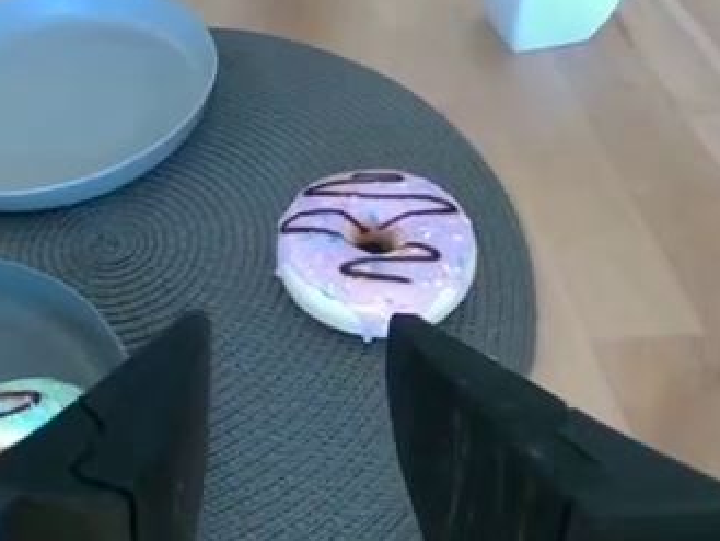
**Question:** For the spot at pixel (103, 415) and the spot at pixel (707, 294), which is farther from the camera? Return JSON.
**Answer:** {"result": "spot at pixel (707, 294)"}

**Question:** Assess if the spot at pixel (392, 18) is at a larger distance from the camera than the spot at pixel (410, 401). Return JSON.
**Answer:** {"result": true}

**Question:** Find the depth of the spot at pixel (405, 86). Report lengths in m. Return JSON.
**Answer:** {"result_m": 0.411}

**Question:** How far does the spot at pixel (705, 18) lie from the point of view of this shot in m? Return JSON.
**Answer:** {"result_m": 0.465}

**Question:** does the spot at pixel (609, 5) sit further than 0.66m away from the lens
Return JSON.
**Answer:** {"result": false}

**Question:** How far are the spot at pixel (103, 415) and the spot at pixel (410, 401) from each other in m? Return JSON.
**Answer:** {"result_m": 0.042}

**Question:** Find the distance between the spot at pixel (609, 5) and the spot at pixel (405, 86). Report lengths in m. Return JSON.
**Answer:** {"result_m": 0.123}

